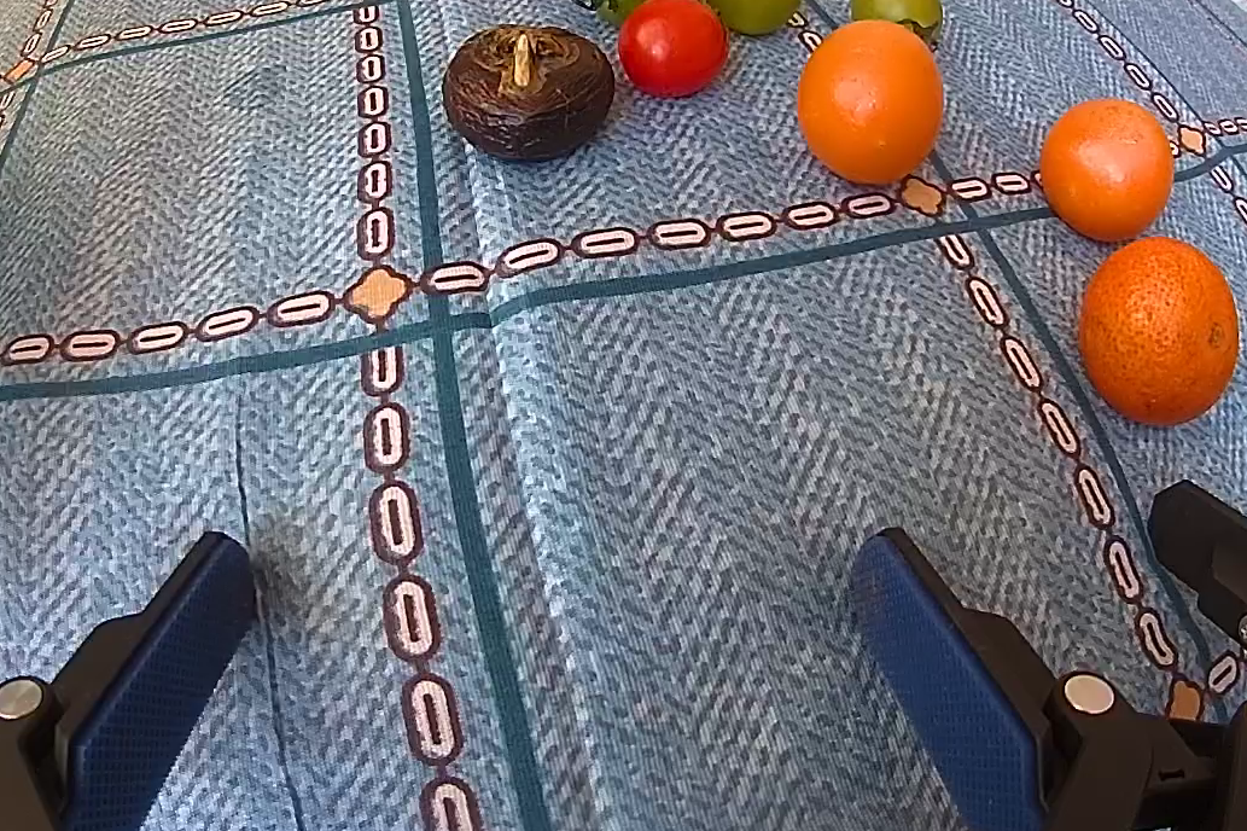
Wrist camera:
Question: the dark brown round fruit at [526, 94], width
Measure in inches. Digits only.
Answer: 1.5

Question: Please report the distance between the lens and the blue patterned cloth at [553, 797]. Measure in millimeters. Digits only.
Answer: 90

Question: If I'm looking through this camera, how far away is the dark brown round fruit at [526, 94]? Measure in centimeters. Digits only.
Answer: 15.2

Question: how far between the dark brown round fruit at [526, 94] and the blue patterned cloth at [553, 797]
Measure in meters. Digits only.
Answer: 0.131

